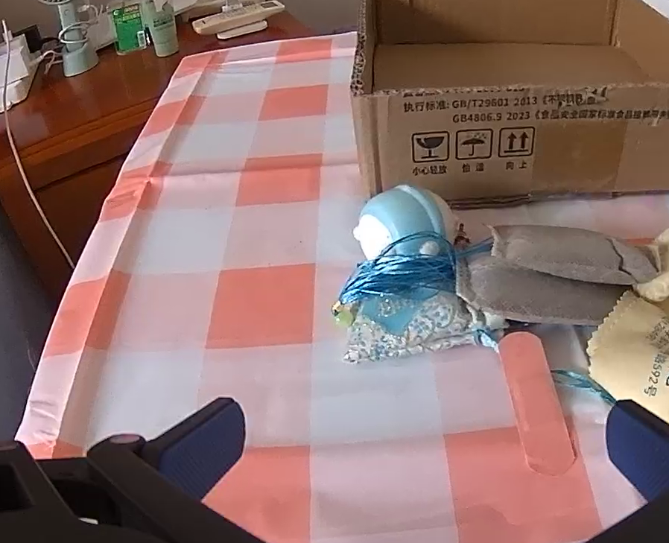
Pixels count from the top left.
Is it the case that the light blue round toy near (404, 219) is closer to the camera than the wooden nightstand near (83, 100)?
(A) Yes
(B) No
=> A
From where the camera sits, does the checked tablecloth near (254, 249) lie nearer than the patterned pouch near (410, 334)?
(A) No
(B) Yes
=> A
What distance is there between the light blue round toy near (404, 219) and the wooden nightstand near (83, 100)?
(A) 0.58 m
(B) 1.05 m
=> A
For this image, is the open empty cardboard box near (552, 144) less than 0.19 m away from the camera?
(A) No
(B) Yes
=> A
